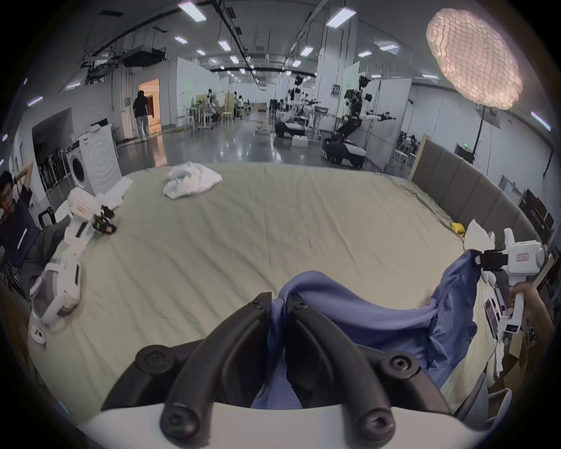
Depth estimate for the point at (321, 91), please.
It's roughly 406.9 centimeters from the lens.
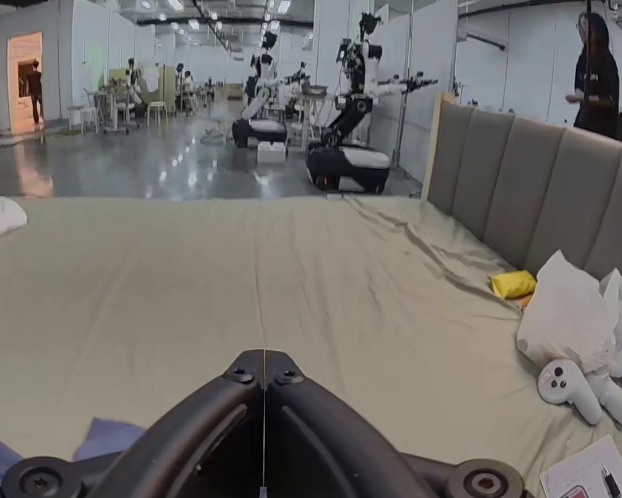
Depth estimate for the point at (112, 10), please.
It's roughly 473.3 centimeters from the lens.
